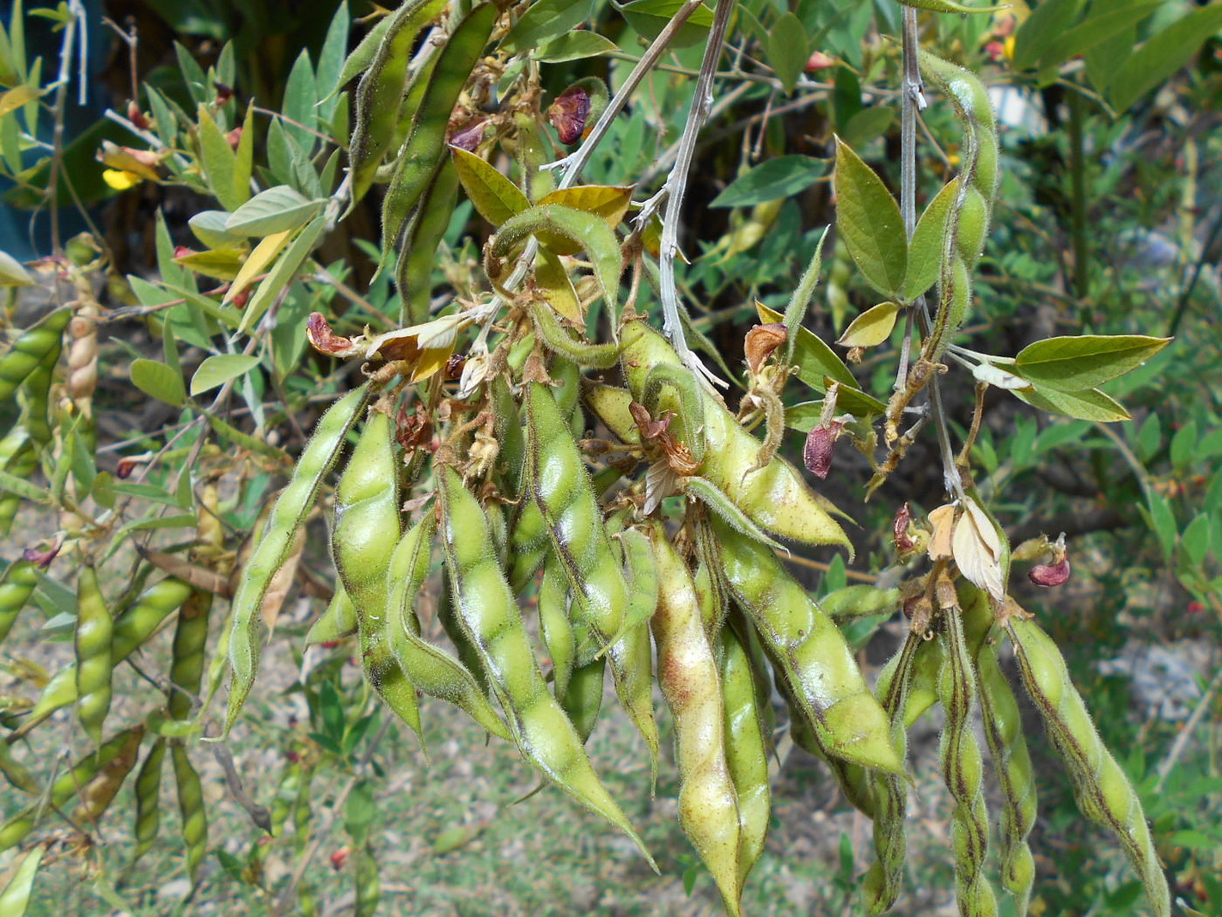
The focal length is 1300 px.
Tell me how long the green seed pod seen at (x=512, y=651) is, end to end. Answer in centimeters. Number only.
8
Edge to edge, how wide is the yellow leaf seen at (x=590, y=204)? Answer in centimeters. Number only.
1
